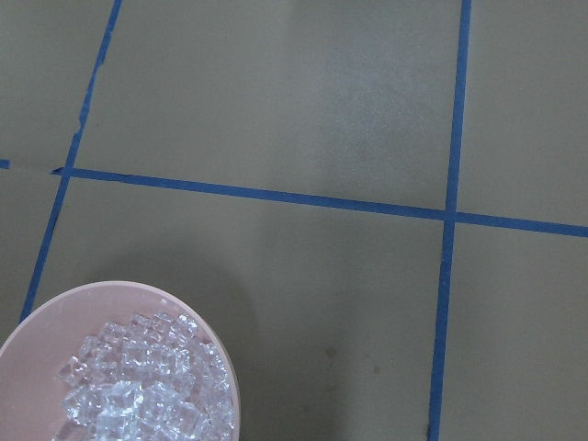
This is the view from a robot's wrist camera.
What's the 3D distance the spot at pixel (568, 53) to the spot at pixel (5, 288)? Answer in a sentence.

From the spot at pixel (568, 53) to the spot at pixel (5, 288) it is 632 mm.

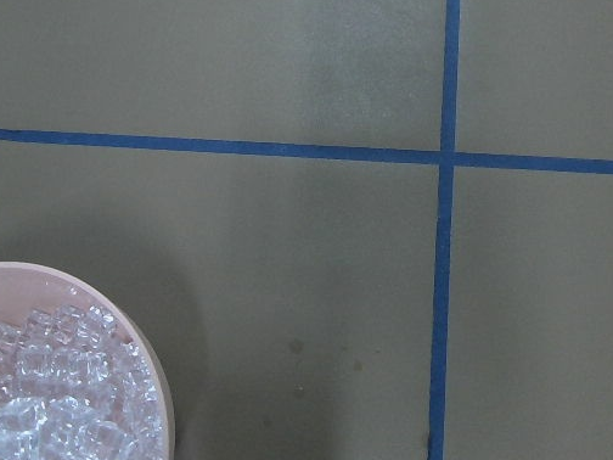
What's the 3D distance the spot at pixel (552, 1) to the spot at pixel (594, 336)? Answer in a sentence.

From the spot at pixel (552, 1) to the spot at pixel (594, 336) it is 247 mm.

